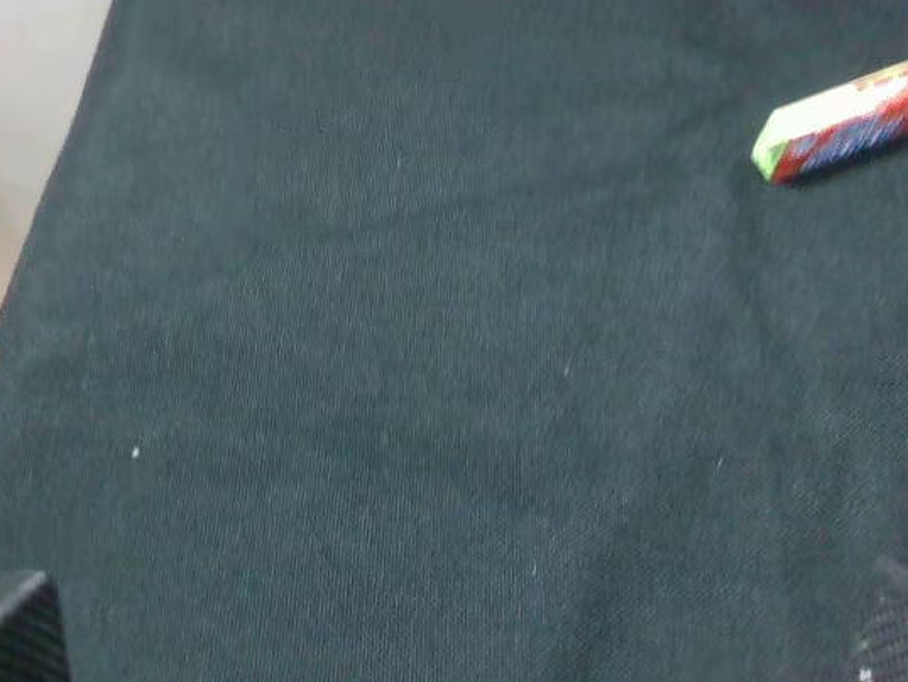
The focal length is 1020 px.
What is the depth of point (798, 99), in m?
0.493
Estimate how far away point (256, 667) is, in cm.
35.5
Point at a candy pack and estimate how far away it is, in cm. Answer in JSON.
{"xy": [858, 124], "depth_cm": 45.4}
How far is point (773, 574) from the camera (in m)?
0.374
